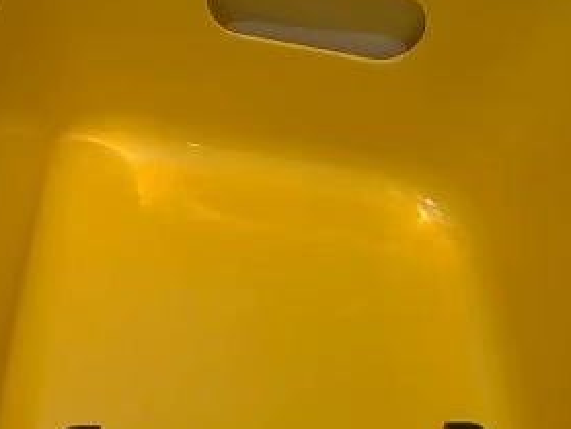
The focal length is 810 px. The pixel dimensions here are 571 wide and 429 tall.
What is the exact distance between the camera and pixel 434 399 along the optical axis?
304mm

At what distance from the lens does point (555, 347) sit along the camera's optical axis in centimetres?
28.8

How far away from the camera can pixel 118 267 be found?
0.977 feet

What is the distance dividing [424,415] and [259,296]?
0.076m

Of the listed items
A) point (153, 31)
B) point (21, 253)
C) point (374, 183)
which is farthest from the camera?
point (374, 183)

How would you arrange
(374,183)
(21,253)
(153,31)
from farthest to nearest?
(374,183), (153,31), (21,253)

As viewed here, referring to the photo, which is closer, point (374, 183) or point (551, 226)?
point (551, 226)

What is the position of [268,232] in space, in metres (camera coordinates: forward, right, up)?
(0.327, -0.007, -0.008)

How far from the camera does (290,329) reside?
1.000ft

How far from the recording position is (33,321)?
27.4cm

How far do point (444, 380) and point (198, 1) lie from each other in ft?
0.551

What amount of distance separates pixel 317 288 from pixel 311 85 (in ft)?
0.261

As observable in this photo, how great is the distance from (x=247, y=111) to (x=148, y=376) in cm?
11.6

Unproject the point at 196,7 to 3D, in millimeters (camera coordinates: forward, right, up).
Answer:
(294, -32, 74)

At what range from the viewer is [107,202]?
0.313 meters

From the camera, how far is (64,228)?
0.987 feet

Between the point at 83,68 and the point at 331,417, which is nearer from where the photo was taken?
the point at 331,417

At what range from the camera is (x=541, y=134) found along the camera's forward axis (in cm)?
31.6

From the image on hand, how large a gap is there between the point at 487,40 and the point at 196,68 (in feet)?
0.357

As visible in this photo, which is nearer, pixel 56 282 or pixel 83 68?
pixel 56 282

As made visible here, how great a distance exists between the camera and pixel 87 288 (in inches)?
11.38

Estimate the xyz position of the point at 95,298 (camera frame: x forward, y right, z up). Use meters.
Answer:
(0.288, -0.069, -0.031)

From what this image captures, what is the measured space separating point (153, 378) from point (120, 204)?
7.5 cm
